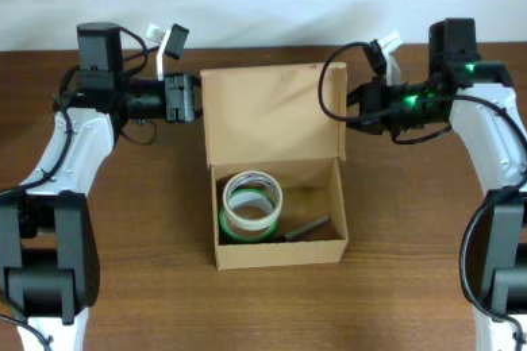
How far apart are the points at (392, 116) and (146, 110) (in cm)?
33.9
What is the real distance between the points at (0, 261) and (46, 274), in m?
0.047
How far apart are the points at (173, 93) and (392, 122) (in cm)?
30.9
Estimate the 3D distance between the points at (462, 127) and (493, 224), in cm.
17.8
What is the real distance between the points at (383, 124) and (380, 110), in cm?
2.3
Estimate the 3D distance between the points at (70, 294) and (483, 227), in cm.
41.7
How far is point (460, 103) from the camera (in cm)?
71.2
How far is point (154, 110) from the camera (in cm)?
86.0
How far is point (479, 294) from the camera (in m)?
0.619
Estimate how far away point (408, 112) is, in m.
0.833
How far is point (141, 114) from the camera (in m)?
0.862
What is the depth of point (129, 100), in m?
0.846
